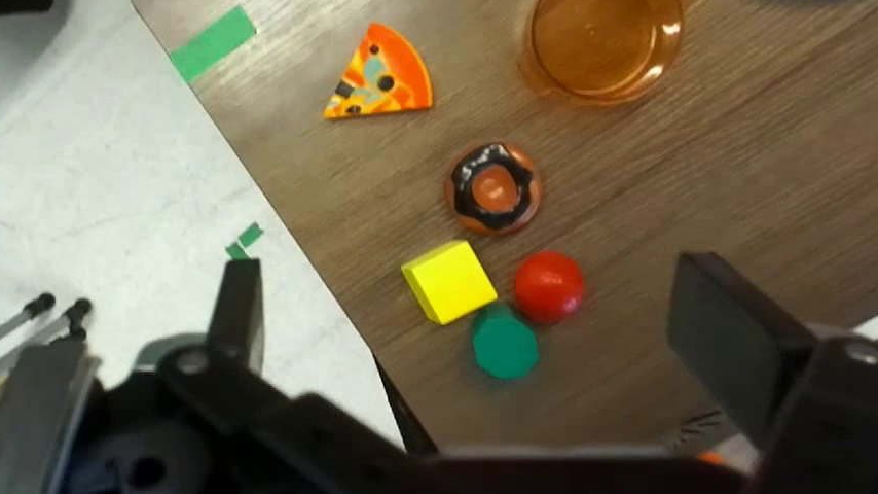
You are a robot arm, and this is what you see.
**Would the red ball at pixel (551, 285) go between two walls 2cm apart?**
no

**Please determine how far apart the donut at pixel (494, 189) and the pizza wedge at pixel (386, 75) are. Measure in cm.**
about 9.8cm

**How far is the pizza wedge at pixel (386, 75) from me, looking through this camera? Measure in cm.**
about 47.5cm

